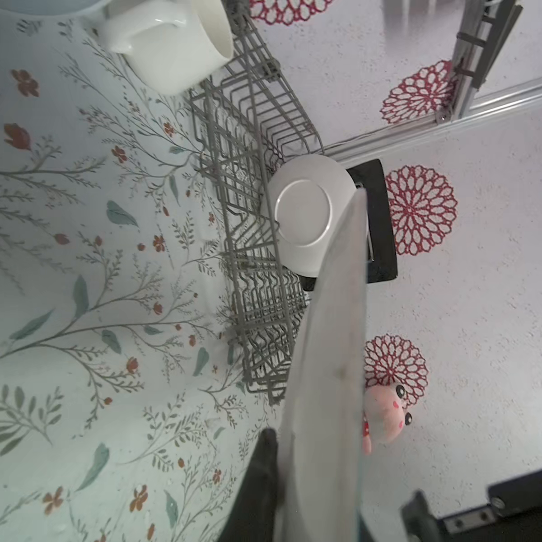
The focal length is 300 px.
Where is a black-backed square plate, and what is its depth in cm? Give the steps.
Position in the image: (381, 221)
Endpoints: (364, 163), (385, 280)
Apparent size = √((385 - 364)² + (280 - 163)²) = 119 px
Real size ≈ 20.6 cm
Distance from the camera = focal length × real size / apparent size = 300 × 20.6 / 119 = 51.9 cm
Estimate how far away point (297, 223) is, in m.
0.480
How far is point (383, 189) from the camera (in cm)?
54.2
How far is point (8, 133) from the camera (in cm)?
17.9
